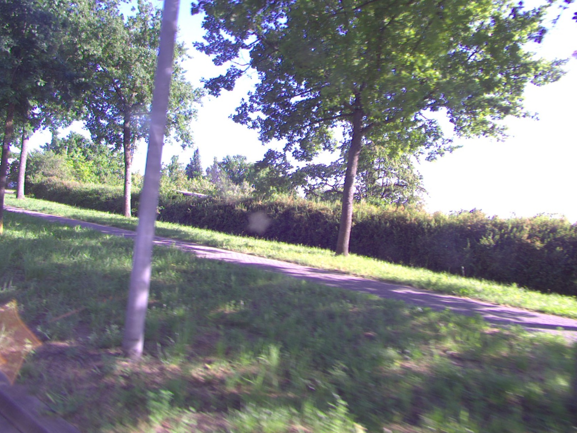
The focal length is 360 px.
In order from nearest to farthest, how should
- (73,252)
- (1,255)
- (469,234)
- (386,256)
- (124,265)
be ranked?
(1,255) < (124,265) < (73,252) < (469,234) < (386,256)

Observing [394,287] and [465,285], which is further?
[465,285]

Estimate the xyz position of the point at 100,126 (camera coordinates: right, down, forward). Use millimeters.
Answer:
(-9273, -4251, 18002)

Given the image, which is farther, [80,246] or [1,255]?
[80,246]

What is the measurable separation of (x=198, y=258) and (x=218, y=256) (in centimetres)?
96

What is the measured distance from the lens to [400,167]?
2247 centimetres

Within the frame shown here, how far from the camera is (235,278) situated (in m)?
6.73

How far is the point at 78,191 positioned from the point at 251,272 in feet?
101

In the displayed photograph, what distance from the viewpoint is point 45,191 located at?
36922mm

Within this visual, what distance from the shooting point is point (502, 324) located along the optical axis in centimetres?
576

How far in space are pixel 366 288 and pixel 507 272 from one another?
7.13 metres

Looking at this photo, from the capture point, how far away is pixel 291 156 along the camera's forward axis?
1421 cm

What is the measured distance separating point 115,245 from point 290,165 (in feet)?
25.1

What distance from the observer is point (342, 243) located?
12046mm

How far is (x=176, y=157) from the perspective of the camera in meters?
77.2

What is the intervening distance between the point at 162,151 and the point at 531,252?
12.9m

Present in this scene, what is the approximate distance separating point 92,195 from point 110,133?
12745mm

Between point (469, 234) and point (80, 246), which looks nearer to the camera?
point (80, 246)

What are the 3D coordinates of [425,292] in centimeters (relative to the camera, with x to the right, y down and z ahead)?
(307, 165, 784)

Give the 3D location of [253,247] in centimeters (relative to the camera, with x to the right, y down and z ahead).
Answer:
(-115, 101, 1192)

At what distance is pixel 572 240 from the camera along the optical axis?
11.5 m

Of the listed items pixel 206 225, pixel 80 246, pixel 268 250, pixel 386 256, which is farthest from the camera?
pixel 206 225

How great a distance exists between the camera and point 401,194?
2661cm
